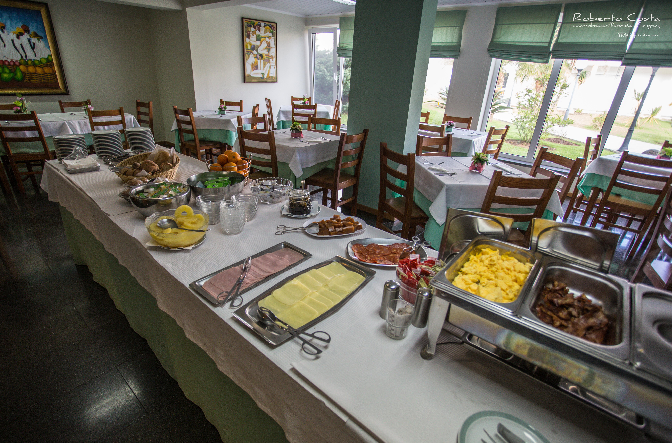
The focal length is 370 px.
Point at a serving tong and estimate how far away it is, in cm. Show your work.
Pixel: (290, 330)
Endpoints: (256, 312), (321, 349)
Apparent span = sqrt((321 - 256)^2 + (349 - 312)^2) = 75 px
Real span: about 19.4 cm
Distance = focal length * real span / apparent span = 370 * 19.4 / 75 = 95.7 cm
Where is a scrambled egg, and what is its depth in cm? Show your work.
Pixel: (492, 275)
Endpoints: (457, 274), (527, 277)
Apparent span = sqrt((527 - 457)^2 + (277 - 274)^2) = 70 px
Real span: about 17.6 cm
Distance = focal length * real span / apparent span = 370 * 17.6 / 70 = 93.0 cm
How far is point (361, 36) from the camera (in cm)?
302.9
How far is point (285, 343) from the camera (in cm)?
92.4
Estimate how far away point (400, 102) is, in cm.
298.6
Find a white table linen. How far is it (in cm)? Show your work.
Pixel: (464, 186)
Endpoints: (415, 179), (559, 199)
Apparent span = sqrt((559 - 415)^2 + (199 - 179)^2) = 145 px
Real span: about 89.6 cm
Distance = focal length * real span / apparent span = 370 * 89.6 / 145 = 228.6 cm
